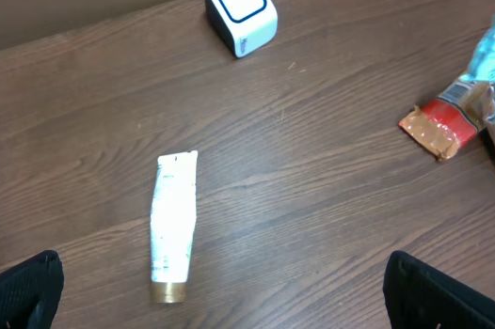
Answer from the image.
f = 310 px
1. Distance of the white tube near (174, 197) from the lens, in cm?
44.9 cm.
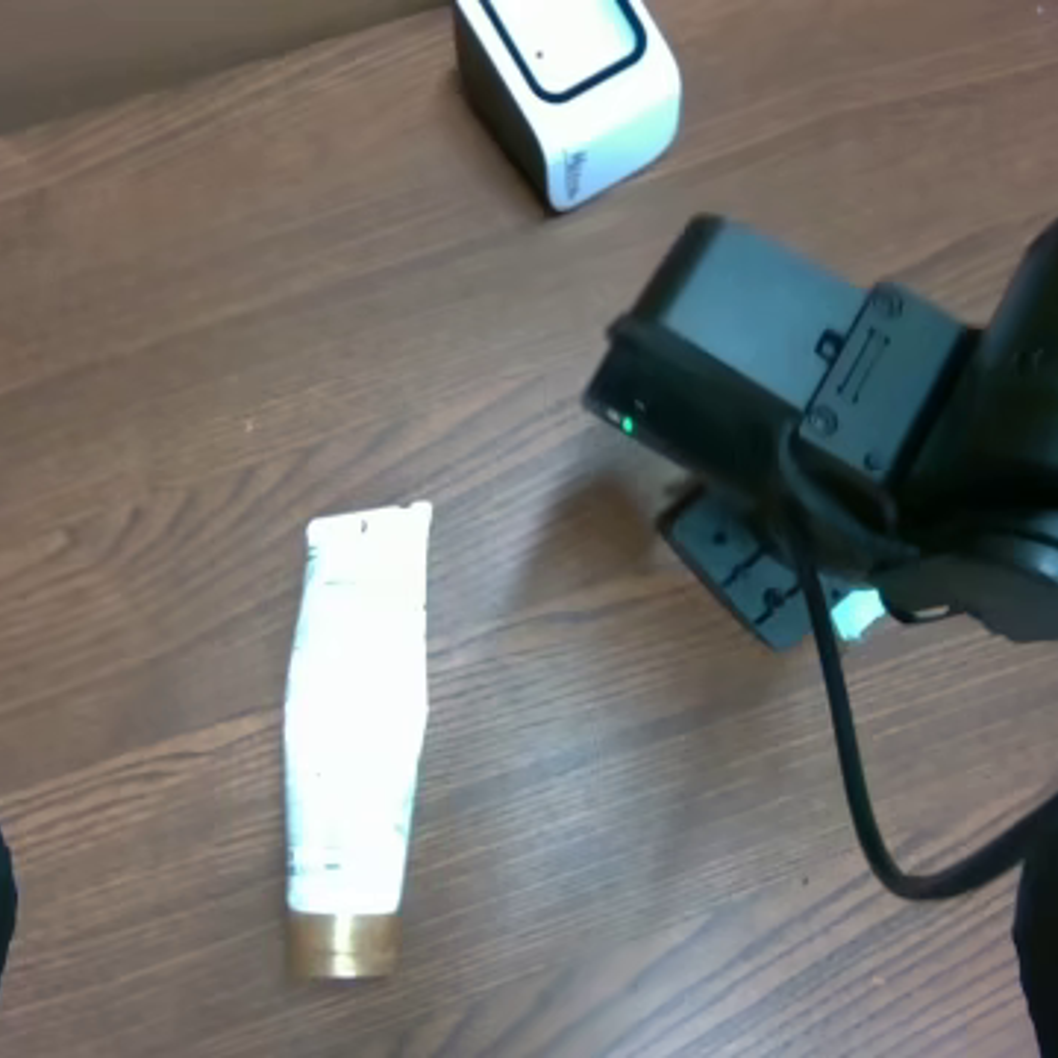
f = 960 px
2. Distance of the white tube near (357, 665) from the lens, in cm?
44.7 cm.
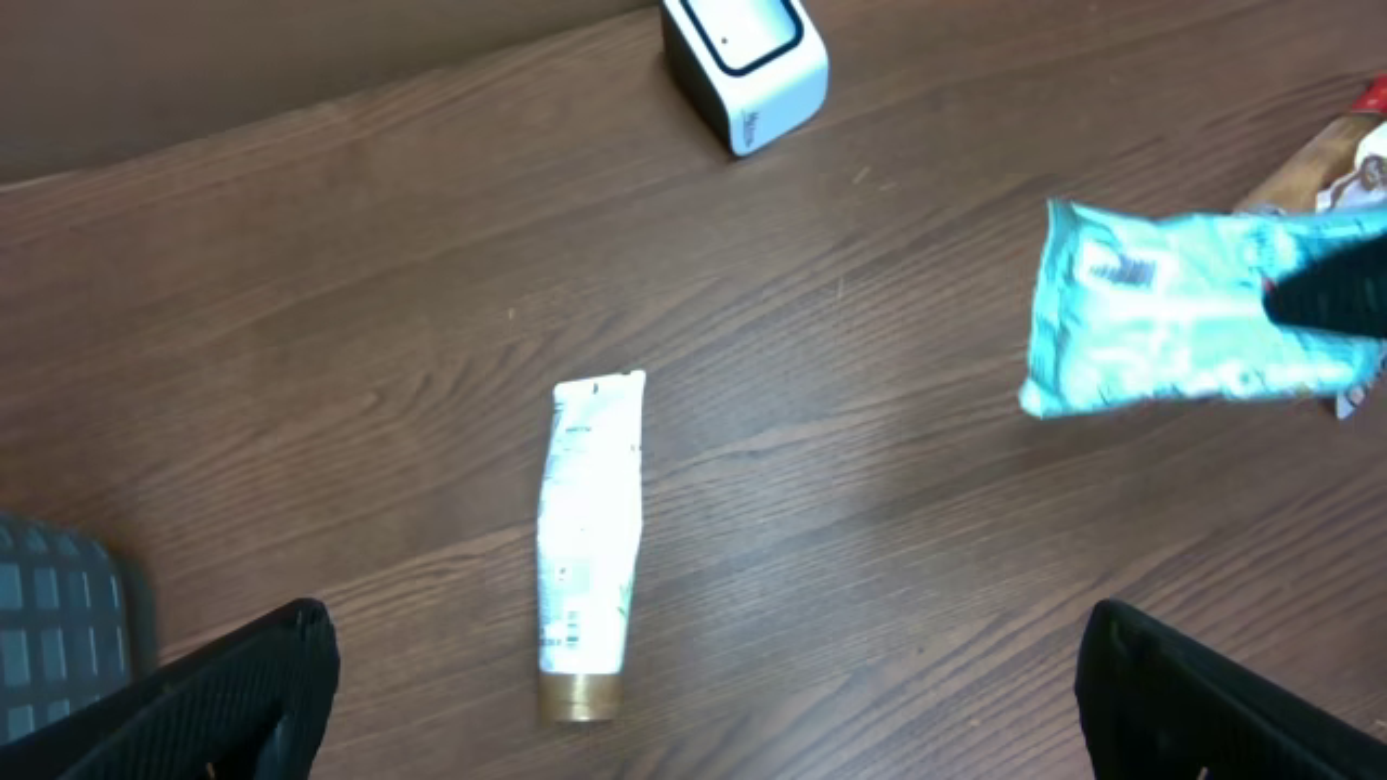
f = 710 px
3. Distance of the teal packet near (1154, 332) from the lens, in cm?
26.9 cm.
